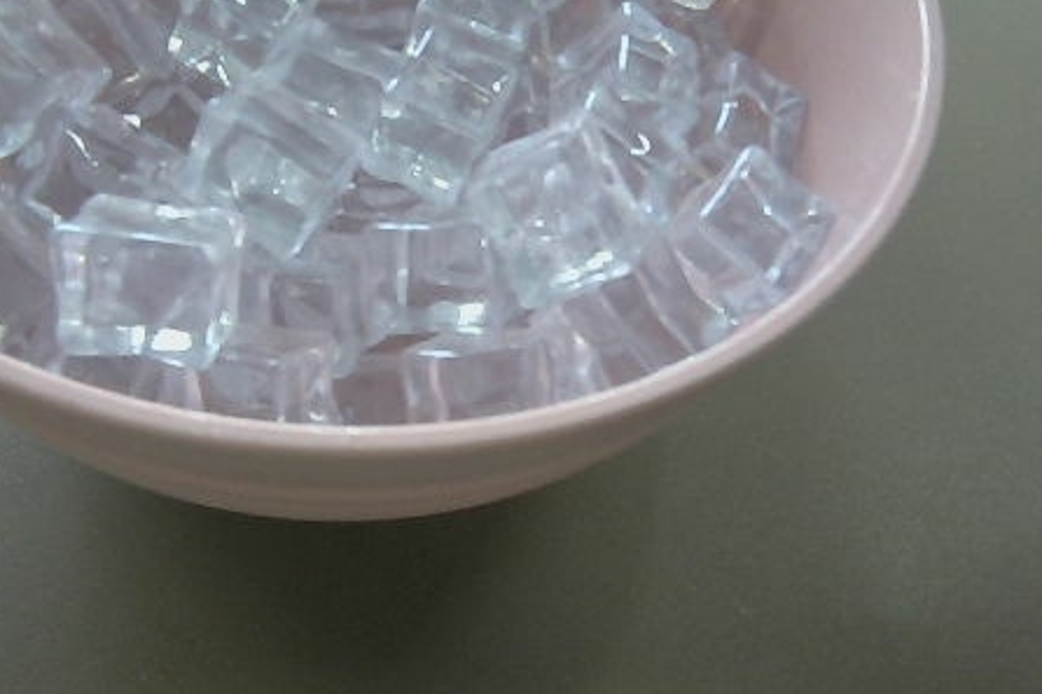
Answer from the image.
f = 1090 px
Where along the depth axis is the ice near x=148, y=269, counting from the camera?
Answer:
I'd estimate 16.6 centimeters.
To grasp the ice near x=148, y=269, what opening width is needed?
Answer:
It measures about 2.7 centimeters.
